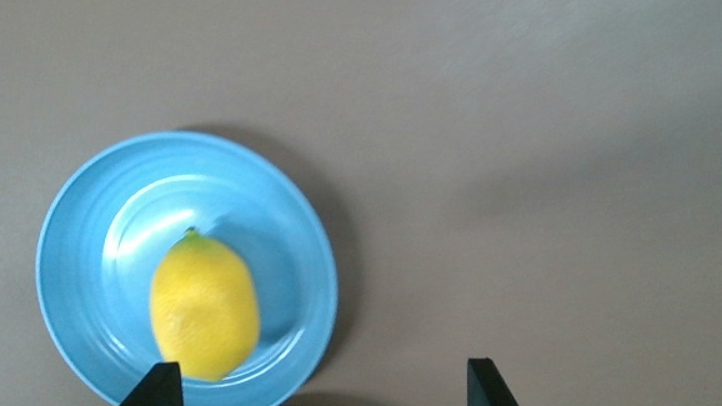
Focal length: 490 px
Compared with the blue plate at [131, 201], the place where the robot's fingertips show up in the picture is lower.
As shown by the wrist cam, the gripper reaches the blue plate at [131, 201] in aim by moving up.
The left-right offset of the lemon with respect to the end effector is 0.074 m to the left.
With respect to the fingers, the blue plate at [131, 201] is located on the left.
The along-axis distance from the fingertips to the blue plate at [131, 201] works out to 0.153 m.
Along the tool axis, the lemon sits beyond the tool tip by 0.102 m.
